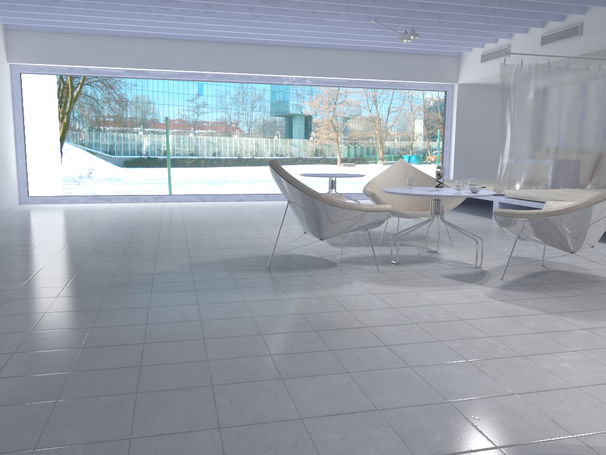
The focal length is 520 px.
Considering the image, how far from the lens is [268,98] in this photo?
32.9 feet

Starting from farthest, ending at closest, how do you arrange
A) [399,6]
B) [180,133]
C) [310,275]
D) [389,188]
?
[180,133] > [399,6] > [389,188] > [310,275]

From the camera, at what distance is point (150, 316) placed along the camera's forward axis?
2.59 metres

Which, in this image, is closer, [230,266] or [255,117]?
[230,266]

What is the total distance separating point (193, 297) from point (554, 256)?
2948mm

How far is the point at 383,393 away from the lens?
5.86 feet

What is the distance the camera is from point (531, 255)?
4249mm

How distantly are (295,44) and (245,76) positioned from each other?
933mm

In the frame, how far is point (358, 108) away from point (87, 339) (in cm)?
894

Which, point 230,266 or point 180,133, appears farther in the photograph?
point 180,133

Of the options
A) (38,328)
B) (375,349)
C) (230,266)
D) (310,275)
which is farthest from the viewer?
(230,266)

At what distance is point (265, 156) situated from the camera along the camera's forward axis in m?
10.2

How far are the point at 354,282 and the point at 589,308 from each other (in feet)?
4.28

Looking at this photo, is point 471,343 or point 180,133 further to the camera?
point 180,133

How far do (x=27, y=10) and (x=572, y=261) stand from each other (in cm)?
656

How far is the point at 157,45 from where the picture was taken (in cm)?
778

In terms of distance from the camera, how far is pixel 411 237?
5.11 metres

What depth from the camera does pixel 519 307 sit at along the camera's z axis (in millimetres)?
2801

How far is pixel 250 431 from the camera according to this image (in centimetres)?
154

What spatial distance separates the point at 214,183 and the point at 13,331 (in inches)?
306

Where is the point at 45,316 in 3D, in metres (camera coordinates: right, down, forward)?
(-1.26, 0.43, 2.58)

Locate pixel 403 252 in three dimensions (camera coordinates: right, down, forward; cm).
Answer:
(83, 20, 434)

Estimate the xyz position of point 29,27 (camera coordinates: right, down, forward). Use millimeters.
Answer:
(-3807, -2784, 7315)
